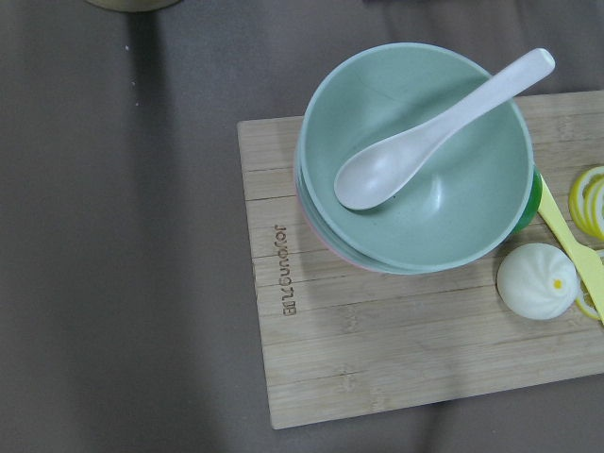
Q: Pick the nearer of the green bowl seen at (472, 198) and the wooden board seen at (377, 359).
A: the green bowl
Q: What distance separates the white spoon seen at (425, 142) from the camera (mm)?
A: 274 millimeters
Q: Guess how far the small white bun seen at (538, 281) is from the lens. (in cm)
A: 32.8 centimeters
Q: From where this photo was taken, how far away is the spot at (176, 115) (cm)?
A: 35.0 centimeters
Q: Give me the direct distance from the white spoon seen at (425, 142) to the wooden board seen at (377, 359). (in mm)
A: 173 millimeters
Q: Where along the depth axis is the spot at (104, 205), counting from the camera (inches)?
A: 13.3 inches
